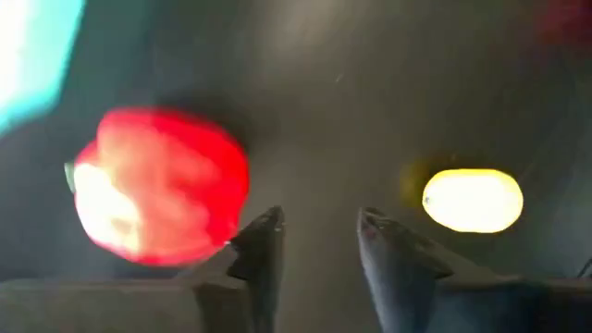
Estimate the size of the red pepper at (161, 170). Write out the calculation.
Physical span ≈ 8.1 cm
Edge pixels: (152, 264), (167, 111)
Span in the image = sqrt((167 - 152)^2 + (264 - 111)^2) = 154 px
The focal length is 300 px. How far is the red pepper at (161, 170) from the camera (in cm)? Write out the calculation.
Distance from the camera = focal length * physical span / span in the image = 300 * 8.1 / 154 = 15.8 cm
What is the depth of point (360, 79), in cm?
21.6
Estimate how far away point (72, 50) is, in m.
0.18
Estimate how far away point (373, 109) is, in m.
0.22
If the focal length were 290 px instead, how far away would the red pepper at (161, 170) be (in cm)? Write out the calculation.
Distance from the camera = focal length * physical span / span in the image = 290 * 8.1 / 154 = 15.3 cm
